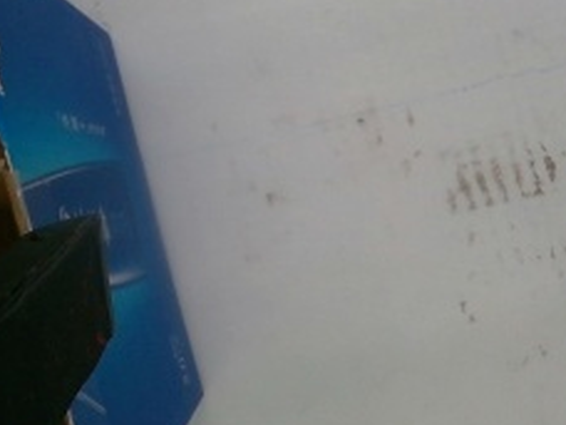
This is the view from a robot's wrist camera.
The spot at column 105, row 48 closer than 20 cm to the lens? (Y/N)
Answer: N
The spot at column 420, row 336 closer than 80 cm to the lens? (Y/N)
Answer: Y
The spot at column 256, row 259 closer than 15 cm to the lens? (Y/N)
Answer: N
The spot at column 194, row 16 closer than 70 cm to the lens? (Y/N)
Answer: Y
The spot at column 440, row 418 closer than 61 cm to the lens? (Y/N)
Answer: Y
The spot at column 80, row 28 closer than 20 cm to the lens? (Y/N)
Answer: N
